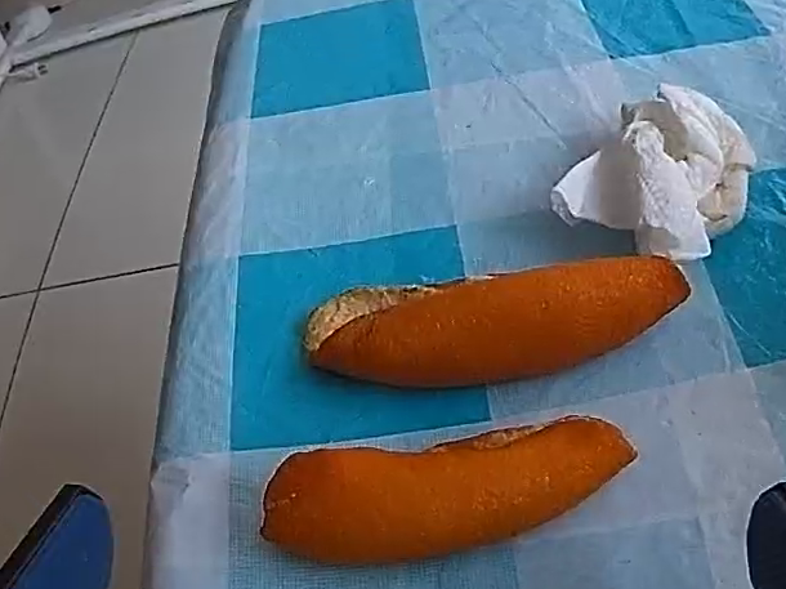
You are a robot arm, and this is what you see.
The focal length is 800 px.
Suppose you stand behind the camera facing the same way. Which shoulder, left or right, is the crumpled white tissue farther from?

left

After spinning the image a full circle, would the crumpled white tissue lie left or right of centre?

right

